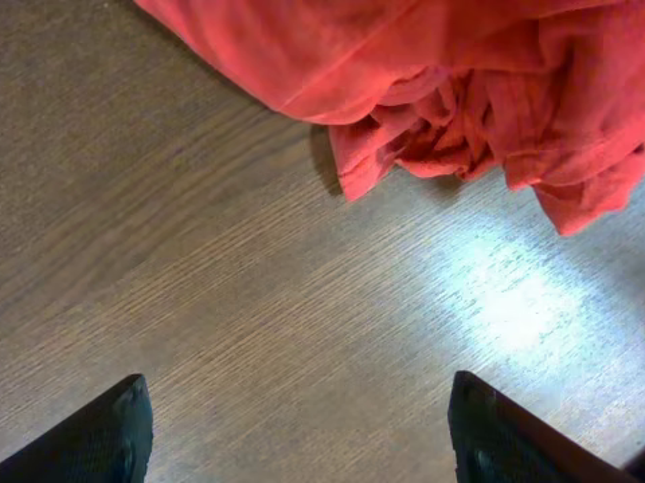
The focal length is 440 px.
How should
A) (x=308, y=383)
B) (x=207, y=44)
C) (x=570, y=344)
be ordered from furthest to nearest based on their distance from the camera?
(x=570, y=344), (x=308, y=383), (x=207, y=44)

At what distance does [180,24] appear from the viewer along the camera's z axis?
0.190 metres

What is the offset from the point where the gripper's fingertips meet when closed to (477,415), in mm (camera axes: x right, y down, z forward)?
(34, -1, -13)

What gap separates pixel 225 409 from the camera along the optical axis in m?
0.231

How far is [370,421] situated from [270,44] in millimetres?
210

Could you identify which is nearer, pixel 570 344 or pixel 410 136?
pixel 410 136

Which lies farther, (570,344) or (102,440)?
(570,344)

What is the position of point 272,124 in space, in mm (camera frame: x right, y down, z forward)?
(-25, -59, 217)

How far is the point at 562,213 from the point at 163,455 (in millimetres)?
232

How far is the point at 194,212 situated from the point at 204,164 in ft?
0.079

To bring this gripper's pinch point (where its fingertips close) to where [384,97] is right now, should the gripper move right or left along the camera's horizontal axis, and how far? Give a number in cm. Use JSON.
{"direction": "right", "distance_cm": 3.3}

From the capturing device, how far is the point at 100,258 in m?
0.202

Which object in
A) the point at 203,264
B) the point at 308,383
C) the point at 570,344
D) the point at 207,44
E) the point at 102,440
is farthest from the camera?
the point at 570,344

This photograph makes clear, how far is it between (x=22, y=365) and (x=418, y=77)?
0.744ft

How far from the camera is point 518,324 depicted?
0.911 feet

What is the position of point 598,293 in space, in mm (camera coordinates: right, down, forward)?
(182, 34, 293)

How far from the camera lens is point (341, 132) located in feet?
0.721

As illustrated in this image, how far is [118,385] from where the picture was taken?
0.084m

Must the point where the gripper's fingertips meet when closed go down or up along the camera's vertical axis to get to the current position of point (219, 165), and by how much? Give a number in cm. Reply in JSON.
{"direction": "up", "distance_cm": 7.1}

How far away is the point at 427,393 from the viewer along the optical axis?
0.873 ft

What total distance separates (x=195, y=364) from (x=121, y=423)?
15.0 cm

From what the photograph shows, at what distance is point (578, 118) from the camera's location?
0.529 ft

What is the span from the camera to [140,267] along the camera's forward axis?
0.208m

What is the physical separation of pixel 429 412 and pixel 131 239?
7.85 inches

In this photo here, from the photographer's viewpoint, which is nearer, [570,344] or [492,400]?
[492,400]

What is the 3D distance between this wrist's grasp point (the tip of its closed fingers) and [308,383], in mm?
154

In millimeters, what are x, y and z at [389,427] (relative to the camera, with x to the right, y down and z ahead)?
(39, 111, 262)
